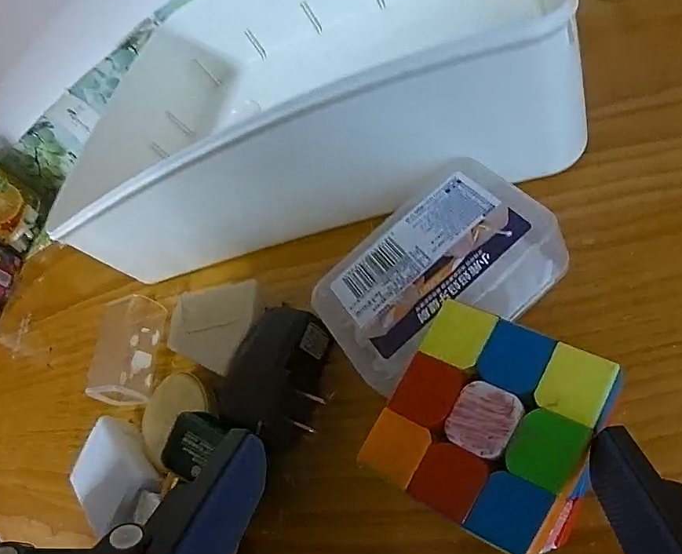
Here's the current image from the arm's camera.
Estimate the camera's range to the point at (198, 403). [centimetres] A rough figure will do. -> 22 cm.
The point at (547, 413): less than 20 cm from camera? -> Yep.
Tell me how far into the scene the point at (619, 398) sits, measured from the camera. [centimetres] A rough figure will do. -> 14 cm.
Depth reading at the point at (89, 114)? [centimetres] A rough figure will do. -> 47 cm.
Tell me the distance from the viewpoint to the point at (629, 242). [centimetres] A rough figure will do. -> 16 cm.
